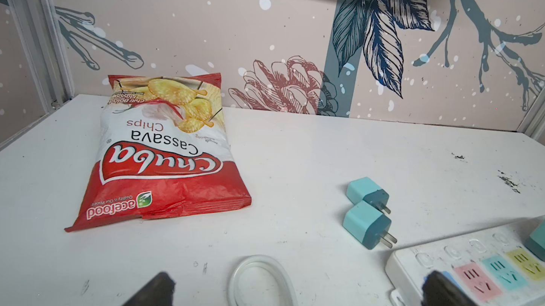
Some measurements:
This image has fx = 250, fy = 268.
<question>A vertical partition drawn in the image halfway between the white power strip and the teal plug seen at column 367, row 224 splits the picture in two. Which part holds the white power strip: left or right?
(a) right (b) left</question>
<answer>a</answer>
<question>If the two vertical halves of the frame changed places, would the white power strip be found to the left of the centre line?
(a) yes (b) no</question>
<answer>a</answer>
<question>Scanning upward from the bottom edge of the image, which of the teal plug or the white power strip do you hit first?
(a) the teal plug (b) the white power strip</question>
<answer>b</answer>
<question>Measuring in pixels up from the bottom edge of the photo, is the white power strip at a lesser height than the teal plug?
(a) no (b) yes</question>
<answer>b</answer>
